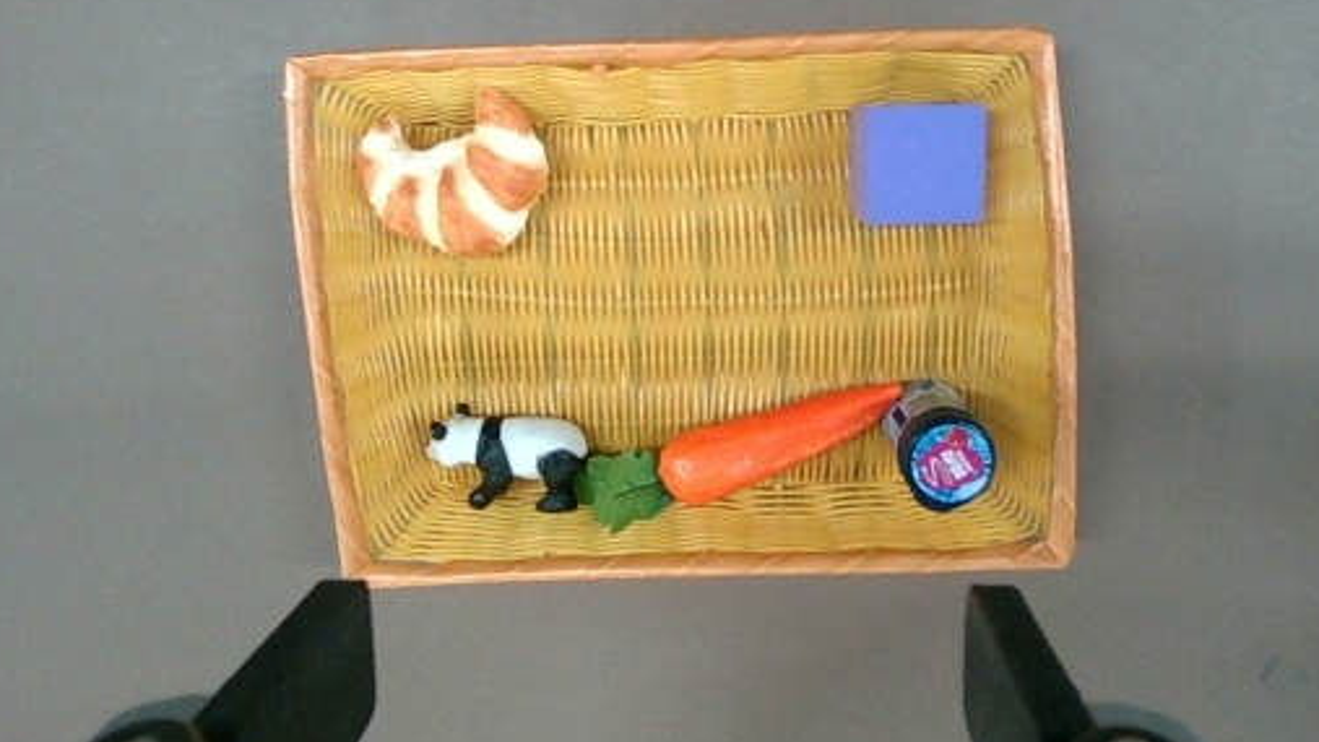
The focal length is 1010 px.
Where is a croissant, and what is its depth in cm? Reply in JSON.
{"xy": [459, 193], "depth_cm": 53.0}
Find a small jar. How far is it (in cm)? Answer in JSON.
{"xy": [945, 449], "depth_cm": 50.5}
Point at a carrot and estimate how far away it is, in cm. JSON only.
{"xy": [708, 462], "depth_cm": 56.0}
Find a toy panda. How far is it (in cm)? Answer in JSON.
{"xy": [511, 449], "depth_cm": 56.5}
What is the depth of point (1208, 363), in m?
0.591
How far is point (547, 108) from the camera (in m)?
0.557
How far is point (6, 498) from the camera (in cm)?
60.3
